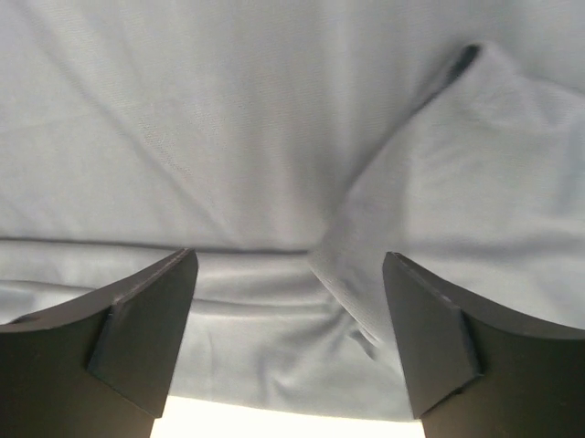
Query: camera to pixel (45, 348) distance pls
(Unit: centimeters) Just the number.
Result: 6.2
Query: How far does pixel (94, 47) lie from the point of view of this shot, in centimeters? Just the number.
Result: 19.6
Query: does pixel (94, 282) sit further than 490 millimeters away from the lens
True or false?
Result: false
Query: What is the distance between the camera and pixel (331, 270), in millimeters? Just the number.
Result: 203
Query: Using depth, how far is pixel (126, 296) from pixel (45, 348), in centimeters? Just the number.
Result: 3.3
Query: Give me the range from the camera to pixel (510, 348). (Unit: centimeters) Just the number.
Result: 6.4
